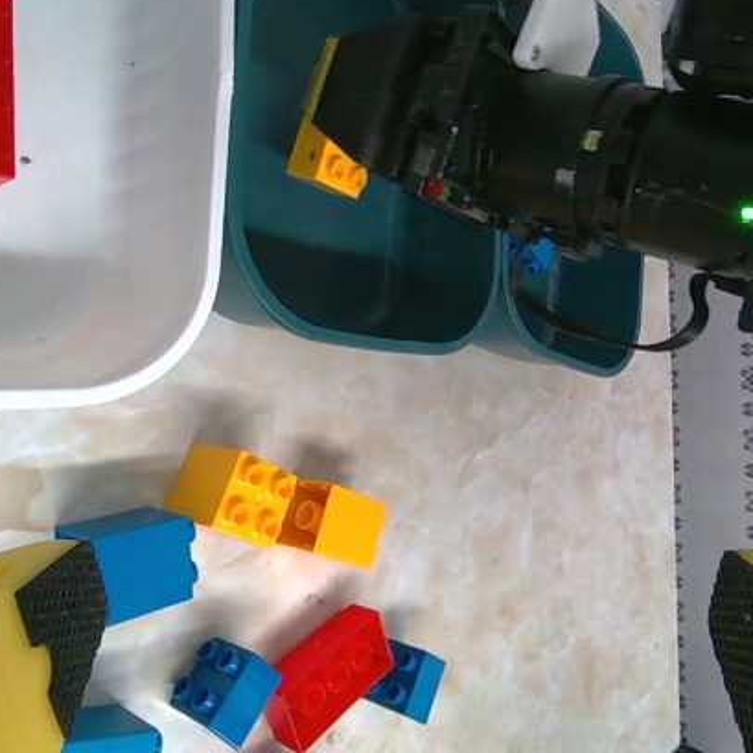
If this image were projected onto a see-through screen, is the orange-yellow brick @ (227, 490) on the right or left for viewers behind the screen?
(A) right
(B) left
A
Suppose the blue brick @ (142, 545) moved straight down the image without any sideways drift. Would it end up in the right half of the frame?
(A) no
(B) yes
A
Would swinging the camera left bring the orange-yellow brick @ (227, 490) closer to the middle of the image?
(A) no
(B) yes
B
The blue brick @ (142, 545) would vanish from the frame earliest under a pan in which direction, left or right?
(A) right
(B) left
A
